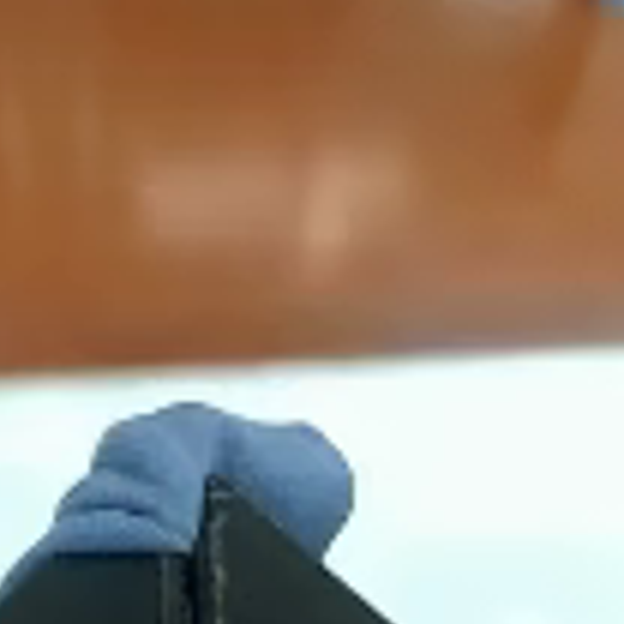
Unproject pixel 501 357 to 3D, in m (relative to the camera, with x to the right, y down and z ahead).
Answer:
(0.118, 0.028, 0.912)

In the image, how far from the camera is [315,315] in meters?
0.915

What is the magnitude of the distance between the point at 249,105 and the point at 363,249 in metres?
0.164

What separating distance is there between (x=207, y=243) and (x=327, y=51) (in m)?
0.242

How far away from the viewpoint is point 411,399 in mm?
875

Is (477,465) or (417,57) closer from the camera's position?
(477,465)

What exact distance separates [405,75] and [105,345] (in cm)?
36.5

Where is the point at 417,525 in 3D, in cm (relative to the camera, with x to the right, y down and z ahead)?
(5.8, 11.8, 80.6)

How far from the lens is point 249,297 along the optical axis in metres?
0.919

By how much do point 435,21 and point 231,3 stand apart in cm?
16.4

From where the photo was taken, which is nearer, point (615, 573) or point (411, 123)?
point (615, 573)

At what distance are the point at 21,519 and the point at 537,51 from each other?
59.3 centimetres

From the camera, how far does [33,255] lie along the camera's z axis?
0.919 metres

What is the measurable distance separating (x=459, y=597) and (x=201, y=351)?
0.220 meters

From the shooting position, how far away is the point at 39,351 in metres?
0.862

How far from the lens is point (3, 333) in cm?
86.9

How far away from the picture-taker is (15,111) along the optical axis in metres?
1.019

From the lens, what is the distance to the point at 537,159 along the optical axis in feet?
3.460

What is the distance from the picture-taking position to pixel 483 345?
3.012 ft

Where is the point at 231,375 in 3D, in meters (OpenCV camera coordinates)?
(-0.049, 0.038, 0.869)
